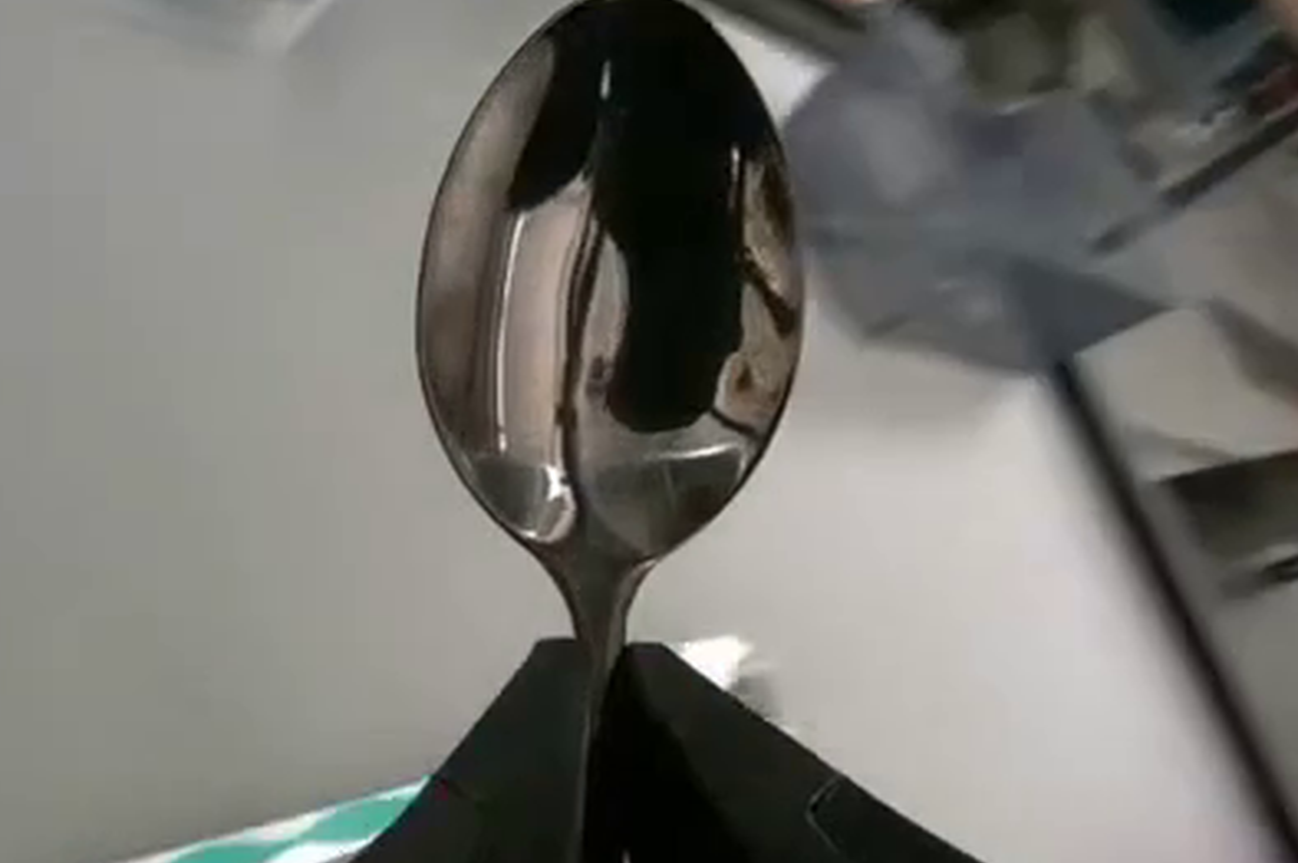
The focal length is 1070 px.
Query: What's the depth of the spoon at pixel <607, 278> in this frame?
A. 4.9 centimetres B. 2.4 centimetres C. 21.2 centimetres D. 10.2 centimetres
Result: D
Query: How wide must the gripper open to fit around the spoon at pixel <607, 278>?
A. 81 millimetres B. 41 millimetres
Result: B
